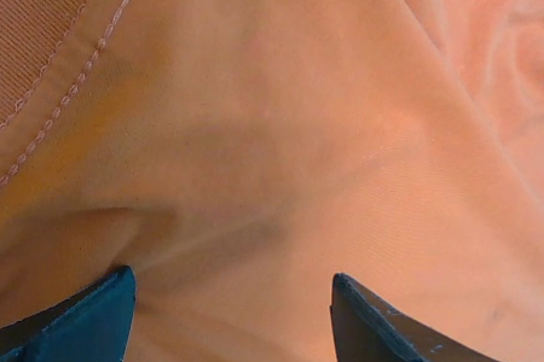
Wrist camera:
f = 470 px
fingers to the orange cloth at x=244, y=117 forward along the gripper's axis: 0.045 meters
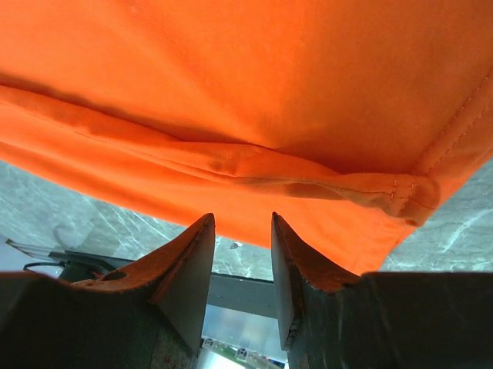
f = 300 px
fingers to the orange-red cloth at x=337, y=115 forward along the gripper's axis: 0.016 meters
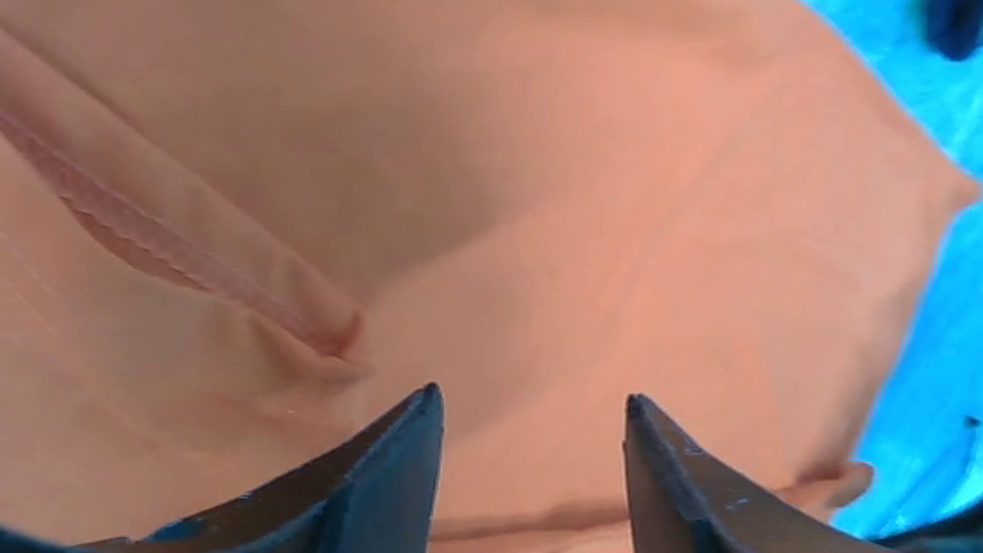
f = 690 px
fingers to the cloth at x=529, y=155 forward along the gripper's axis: 0.080 meters
